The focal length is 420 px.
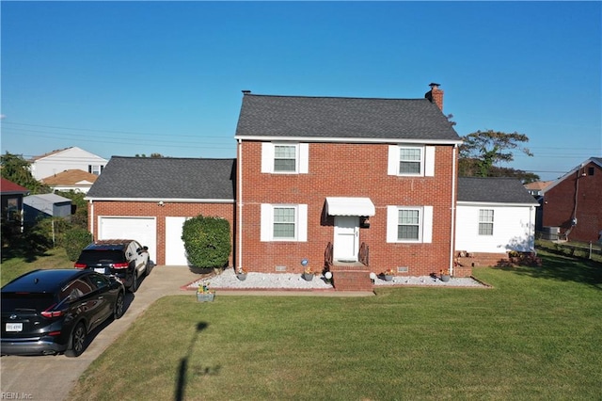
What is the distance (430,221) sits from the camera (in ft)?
56.9

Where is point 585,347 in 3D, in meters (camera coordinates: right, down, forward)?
(6.63, 3.43, 9.78)

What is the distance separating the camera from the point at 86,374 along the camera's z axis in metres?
8.27

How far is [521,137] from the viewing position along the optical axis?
176ft

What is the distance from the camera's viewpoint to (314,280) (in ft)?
53.3

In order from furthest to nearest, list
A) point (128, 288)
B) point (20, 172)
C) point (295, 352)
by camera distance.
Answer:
point (20, 172), point (128, 288), point (295, 352)

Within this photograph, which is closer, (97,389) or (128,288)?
(97,389)

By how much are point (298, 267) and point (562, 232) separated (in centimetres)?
3072

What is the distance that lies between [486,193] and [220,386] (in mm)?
18720

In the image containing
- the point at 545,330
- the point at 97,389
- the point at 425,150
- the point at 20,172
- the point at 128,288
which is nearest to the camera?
the point at 97,389

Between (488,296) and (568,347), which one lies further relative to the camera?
(488,296)

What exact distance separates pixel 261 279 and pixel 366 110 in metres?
9.10

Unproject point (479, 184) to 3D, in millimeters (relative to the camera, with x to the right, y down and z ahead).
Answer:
(9819, -907, 23125)

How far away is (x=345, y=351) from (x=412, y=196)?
31.1ft

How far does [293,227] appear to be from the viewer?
1717 centimetres

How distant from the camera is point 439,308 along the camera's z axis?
504 inches

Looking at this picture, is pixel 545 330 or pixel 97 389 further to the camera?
pixel 545 330

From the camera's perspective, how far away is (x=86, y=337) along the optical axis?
962 centimetres

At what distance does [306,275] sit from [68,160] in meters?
58.9

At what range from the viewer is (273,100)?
1981 cm

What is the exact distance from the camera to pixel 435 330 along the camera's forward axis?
1066 cm

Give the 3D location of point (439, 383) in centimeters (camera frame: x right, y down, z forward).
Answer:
(257, 339, 779)

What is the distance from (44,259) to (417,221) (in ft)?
57.1
